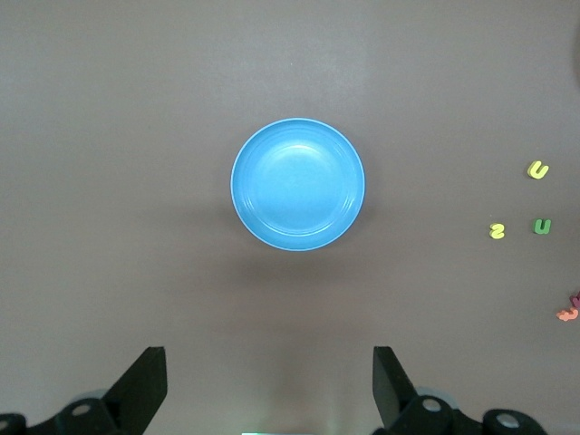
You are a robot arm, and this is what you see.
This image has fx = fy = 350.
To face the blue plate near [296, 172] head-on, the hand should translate 0.02 metres right and 0.10 metres up.
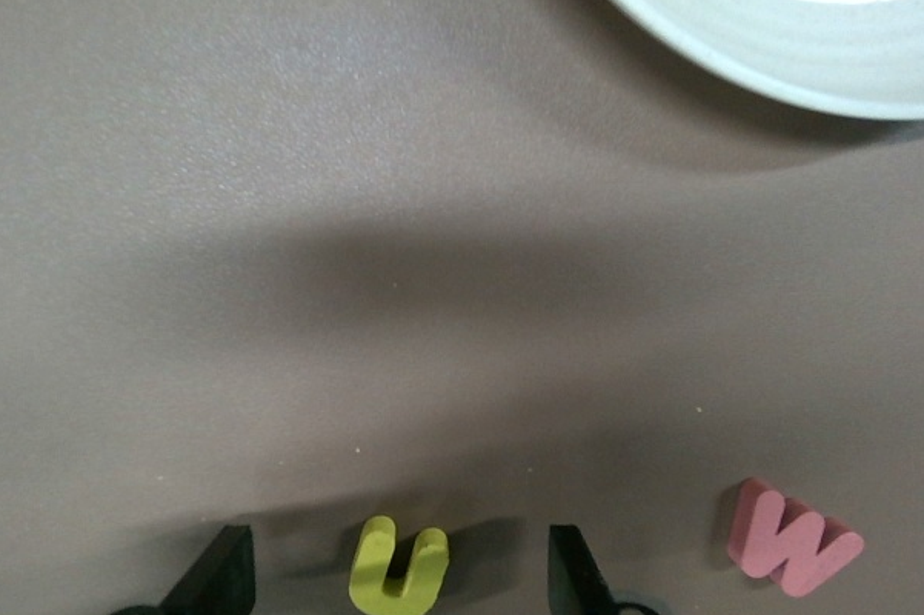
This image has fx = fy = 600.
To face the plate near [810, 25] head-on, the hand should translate 0.09 metres right and 0.13 metres up.
